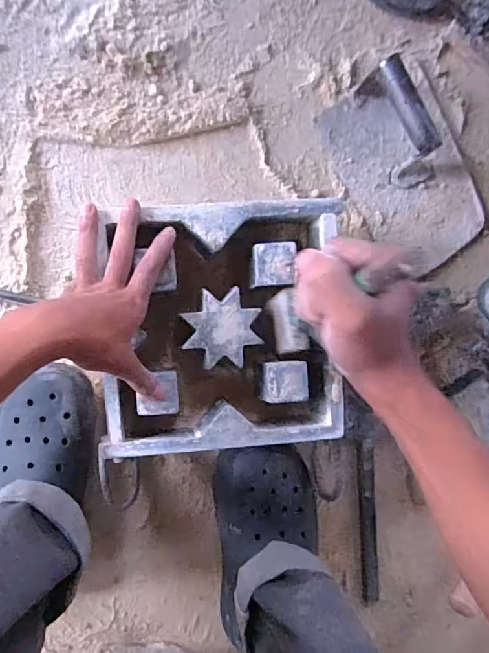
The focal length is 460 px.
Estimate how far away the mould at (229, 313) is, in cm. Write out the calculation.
Edges: (221, 202), (221, 451)
True span ≈ 25.0 cm
Apparent span = 451 − 202 = 249 px
Depth = focal length × true span / apparent span = 460 × 25.0 / 249 = 46.2 cm
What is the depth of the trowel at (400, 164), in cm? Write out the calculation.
Edges: (359, 83), (450, 260)
True span ≈ 22.7 cm
Apparent span = √((450 − 359)² + (260 − 83)²) = 199 px
Depth = focal length × true span / apparent span = 460 × 22.7 / 199 = 52.5 cm
